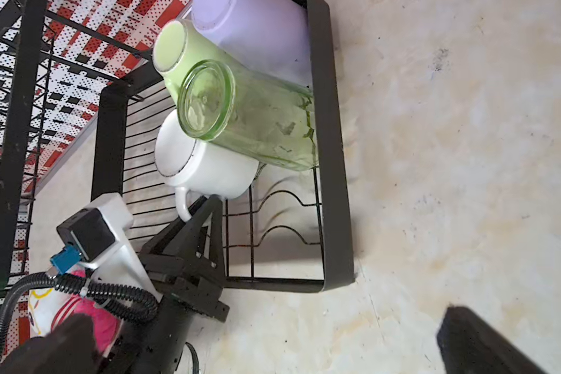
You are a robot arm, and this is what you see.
The gripper backs away from the dish rack at (334, 176) by moving to the left.
Decreasing the gripper's distance from the lilac tumbler at (248, 21) requires a lateral move to the left.
Looking at the image, the dish rack at (334, 176) is positioned relative to the lilac tumbler at (248, 21) in this vertical direction: down.
